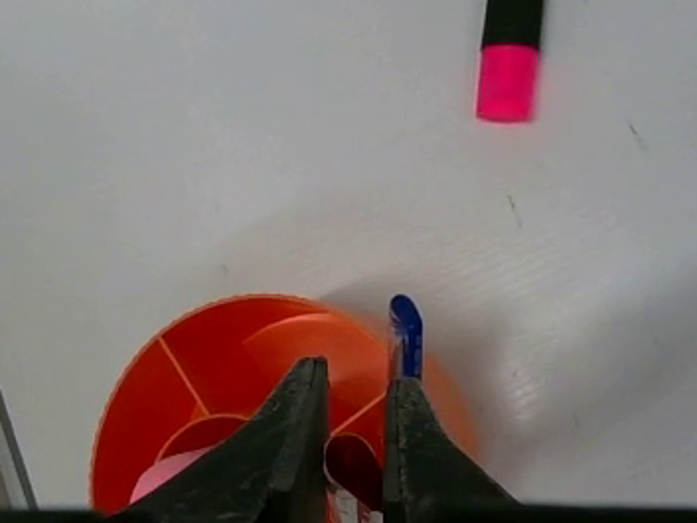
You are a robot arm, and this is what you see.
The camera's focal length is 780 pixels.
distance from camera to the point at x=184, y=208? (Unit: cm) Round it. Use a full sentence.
Along the camera's viewing axis, the point at x=184, y=208 is 42 centimeters out.

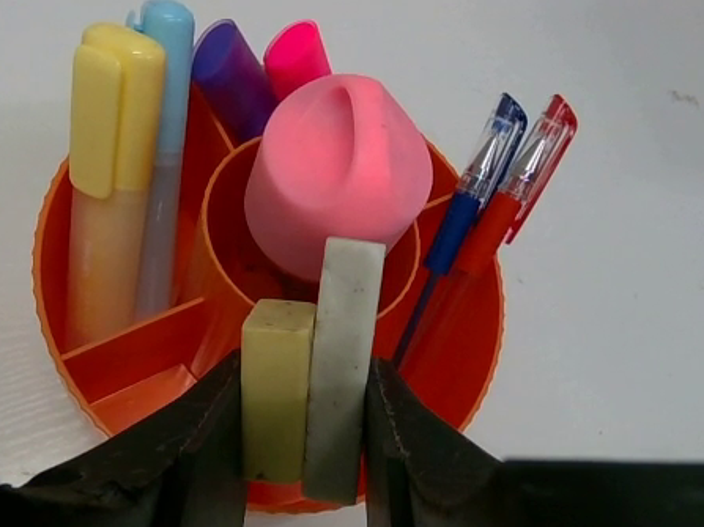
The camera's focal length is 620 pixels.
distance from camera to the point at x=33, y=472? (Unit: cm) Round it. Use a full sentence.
Along the camera's viewing axis, the point at x=33, y=472 is 22 centimeters out.

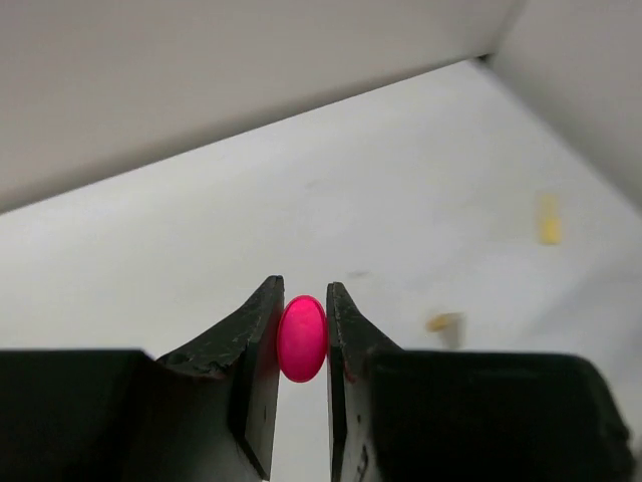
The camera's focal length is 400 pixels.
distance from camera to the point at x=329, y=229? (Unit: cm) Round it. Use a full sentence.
Along the camera's viewing axis, the point at x=329, y=229 is 58 centimeters out.

